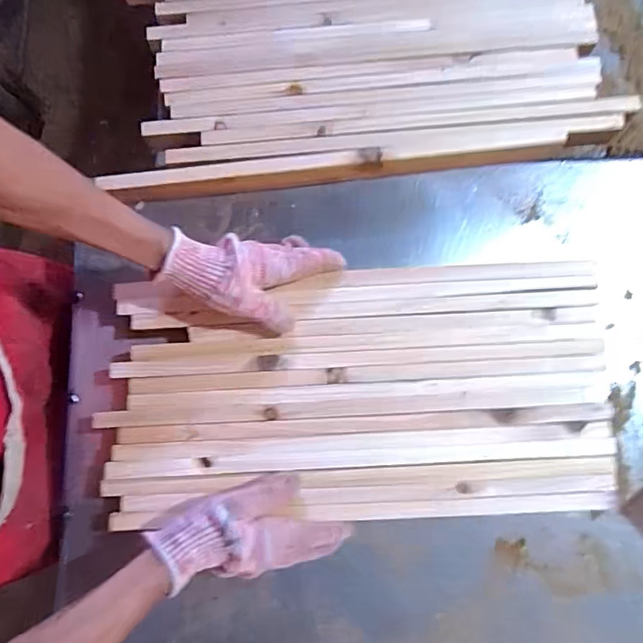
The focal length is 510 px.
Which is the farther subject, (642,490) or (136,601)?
(642,490)

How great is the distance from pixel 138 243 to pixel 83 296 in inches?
7.06

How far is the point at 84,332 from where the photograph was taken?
0.567 metres

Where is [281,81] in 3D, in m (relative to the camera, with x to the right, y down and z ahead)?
(-0.045, -0.269, 0.574)

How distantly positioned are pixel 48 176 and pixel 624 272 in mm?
574

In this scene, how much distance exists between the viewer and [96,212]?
0.412m

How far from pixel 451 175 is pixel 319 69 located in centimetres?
19.1

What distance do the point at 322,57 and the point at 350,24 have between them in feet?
0.178

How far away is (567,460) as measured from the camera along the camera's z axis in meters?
0.510

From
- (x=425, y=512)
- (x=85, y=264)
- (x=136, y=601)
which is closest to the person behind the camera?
(x=136, y=601)

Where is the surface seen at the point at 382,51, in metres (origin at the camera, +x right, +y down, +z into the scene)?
(0.068, -0.303, 0.575)

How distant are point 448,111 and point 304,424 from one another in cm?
37.5

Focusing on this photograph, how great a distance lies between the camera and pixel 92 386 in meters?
0.559

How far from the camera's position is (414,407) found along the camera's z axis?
0.521 m

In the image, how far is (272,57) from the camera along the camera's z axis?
58.0 cm

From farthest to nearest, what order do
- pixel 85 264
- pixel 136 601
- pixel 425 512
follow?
pixel 85 264, pixel 425 512, pixel 136 601

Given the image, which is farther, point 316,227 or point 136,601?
point 316,227

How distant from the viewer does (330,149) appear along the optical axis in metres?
0.564

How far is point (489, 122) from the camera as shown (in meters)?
0.565

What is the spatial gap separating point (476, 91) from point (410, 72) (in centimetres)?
7.6

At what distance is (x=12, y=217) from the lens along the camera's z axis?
37.9 cm

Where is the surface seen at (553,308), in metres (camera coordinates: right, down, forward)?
(0.239, -0.013, 0.530)

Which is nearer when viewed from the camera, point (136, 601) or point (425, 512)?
point (136, 601)
